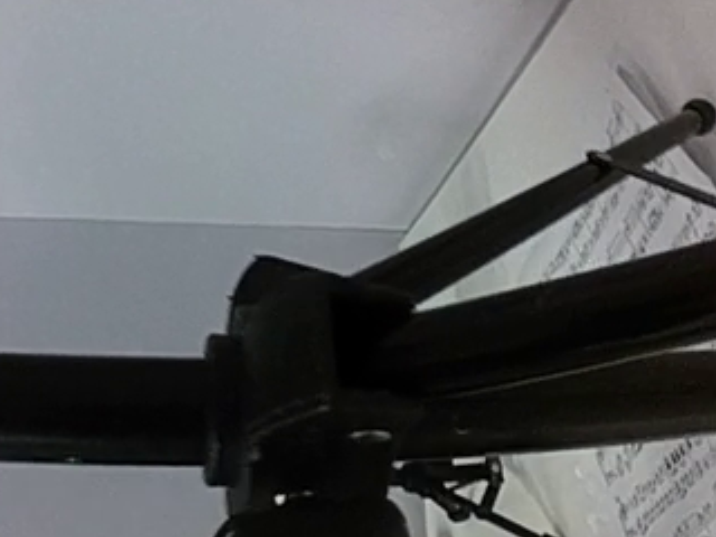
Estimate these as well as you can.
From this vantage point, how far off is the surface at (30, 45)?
0.536m, roughly.
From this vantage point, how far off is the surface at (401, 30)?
0.568m, roughly.
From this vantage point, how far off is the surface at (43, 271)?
0.768m, roughly.
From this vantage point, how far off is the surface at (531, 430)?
0.130m, roughly.
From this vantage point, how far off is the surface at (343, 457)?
0.106m, roughly.
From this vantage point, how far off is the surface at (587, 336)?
0.108m, roughly.
